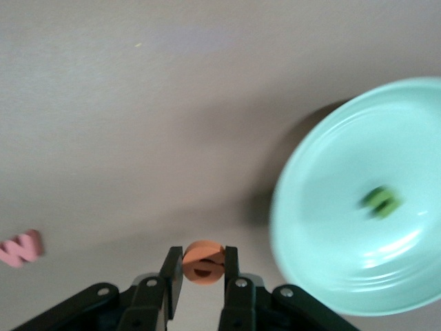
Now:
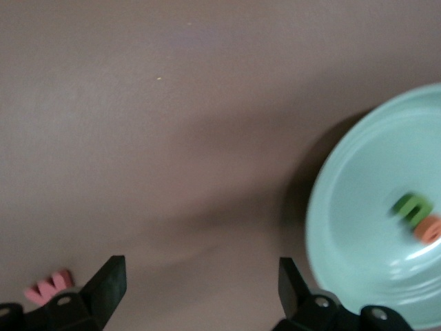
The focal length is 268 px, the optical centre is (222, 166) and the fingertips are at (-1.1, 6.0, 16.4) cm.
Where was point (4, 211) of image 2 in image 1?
out of view
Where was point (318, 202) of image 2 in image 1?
[288, 187]
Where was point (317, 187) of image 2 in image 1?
[287, 171]
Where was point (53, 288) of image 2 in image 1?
[19, 246]
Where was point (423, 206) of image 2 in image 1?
[393, 201]
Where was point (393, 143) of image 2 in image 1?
[370, 134]
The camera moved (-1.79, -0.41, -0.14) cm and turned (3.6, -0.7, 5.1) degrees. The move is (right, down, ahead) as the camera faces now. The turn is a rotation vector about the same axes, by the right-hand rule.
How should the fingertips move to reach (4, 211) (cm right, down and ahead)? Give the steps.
Match in image 1: out of view, so can't triangulate
Depth: about 21.1 cm
Right of the camera: about -17.4 cm
Down from the camera: about 3.6 cm
From the fingertips = (right, down, depth) - fingertips = (-17.4, 3.6, 21.1) - (-1.1, 6.0, 16.4) = (-16.3, -2.4, 4.7) cm
Would the fingertips close on that exact spot? no
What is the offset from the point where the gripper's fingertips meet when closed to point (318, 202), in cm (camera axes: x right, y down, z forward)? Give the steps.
Match in image 1: (288, 187)
Lens distortion: small
Corrected for the turn = (288, 187) rotated by (-3.6, 0.7, -5.1) degrees = (294, 198)
Parallax in x = 294 - 318 = -24 px
Pixels from centre = 294 - 222 = 72 px
Depth = (focal length * move right - pixels from centre * move ahead) / parallax = (268 * (-1.79) - 72 * (-0.14)) / (-24) = (-479.72 - (-10.08)) / (-24) = -469.64 / (-24) = 19.6 cm
Right of the camera = (x - centre x) * depth / focal length = (318 - 222) * 19.6 / 268 = 7.0 cm
Down from the camera = (y - centre y) * depth / focal length = (202 - 166) * 19.6 / 268 = 2.6 cm
From the fingertips = (right, down, depth) - fingertips = (7.0, 2.6, 19.6) - (-1.1, 6.0, 16.4) = (8.1, -3.4, 3.2) cm
Would the fingertips close on that exact spot? no
